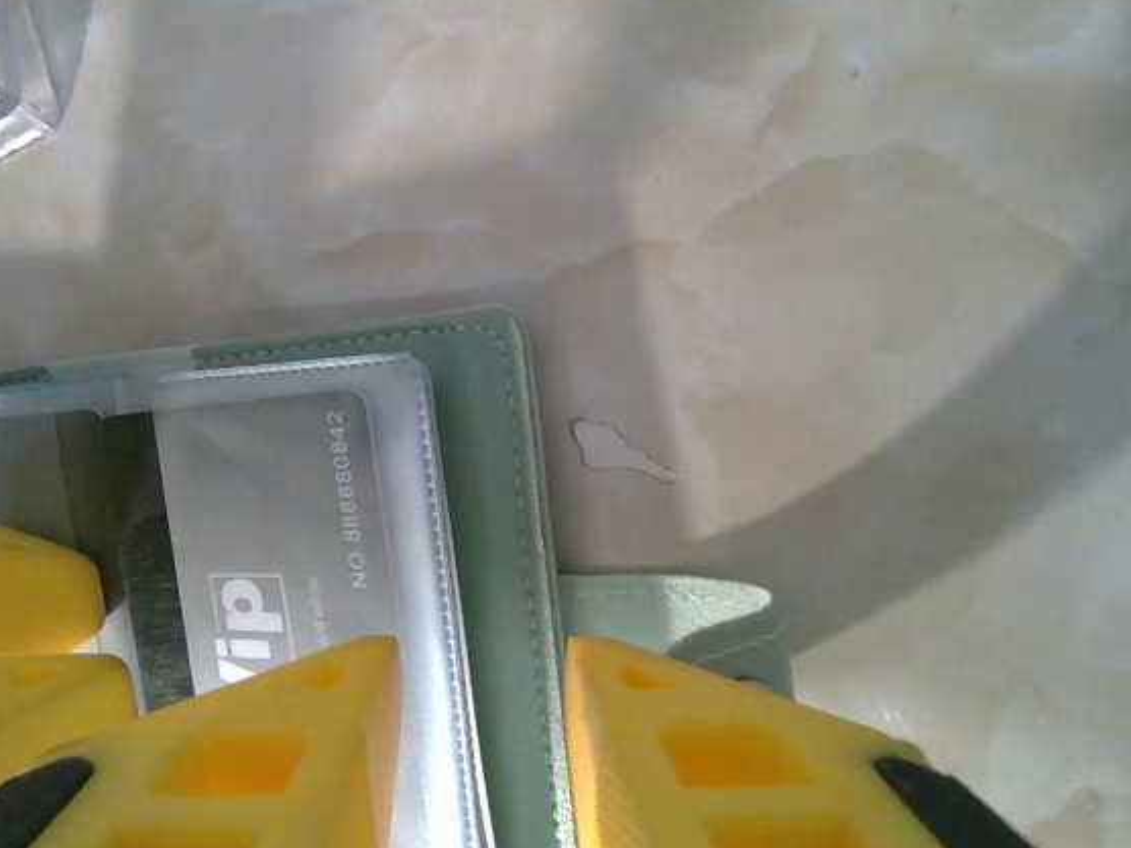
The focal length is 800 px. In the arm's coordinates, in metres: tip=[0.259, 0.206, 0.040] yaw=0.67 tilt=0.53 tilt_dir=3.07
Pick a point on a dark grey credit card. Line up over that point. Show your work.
Dark grey credit card: pixel (269, 478)
Spot straight below the gripper: (563, 588)
Gap right in the picture: about -0.045 m
Gap up in the picture: about 0.016 m
Picture right, in the arm's axes = (cos(yaw), sin(yaw)) = (cos(0.67), sin(0.67)) = (0.784, 0.621)
Picture up, in the arm's axes = (-sin(yaw), cos(yaw)) = (-0.621, 0.784)
Move = gap right * picture right + gap up * picture up = -0.045 * (0.784, 0.621) + 0.016 * (-0.621, 0.784) = (-0.045, -0.015) m
Target = tip + move = (0.259, 0.206) + (-0.045, -0.015) = (0.214, 0.191) m
Distance to move = sqrt((-0.045)^2 + (-0.015)^2) = 0.047 m
Lined up before moving (within 0.02 m)? 0.047 >= 0.02, so no
